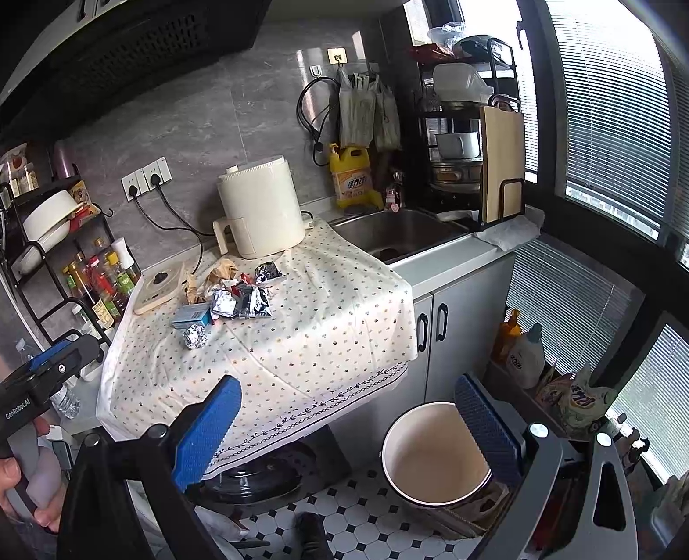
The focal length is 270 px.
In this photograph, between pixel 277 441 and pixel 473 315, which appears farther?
pixel 473 315

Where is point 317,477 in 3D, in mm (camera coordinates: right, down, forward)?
(-106, 741, 817)

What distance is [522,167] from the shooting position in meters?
0.587

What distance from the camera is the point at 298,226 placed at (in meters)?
0.747

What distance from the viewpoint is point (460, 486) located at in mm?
489

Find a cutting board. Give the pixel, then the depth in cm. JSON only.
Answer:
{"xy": [500, 164], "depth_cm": 54.7}

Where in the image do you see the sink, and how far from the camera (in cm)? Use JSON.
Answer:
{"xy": [400, 234], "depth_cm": 90.5}

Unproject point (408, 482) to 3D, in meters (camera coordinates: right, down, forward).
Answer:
(0.162, 0.508, 0.524)

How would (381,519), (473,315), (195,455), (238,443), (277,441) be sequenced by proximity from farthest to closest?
(381,519)
(473,315)
(277,441)
(238,443)
(195,455)

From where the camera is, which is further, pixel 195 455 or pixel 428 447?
pixel 428 447

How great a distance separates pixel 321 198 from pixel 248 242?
0.377m

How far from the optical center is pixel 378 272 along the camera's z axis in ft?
1.844

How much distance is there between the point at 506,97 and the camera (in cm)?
49.4

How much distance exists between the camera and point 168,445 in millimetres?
59

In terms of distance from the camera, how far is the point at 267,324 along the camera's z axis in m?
0.492

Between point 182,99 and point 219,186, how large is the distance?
38.2 centimetres

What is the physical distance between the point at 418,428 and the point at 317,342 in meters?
0.344

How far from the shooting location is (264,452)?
54.7 cm

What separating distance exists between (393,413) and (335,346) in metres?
0.450
